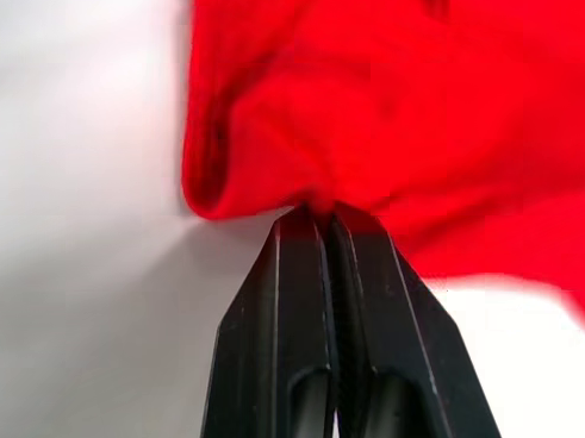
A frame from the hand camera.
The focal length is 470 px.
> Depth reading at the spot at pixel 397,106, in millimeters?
112 mm
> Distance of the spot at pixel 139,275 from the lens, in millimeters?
90 mm
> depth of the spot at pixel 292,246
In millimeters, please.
74 mm
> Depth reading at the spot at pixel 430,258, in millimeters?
104 mm
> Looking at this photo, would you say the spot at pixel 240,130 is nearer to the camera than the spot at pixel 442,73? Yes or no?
Yes
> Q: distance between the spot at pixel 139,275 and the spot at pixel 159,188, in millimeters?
17 mm
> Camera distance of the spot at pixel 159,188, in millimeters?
93 mm
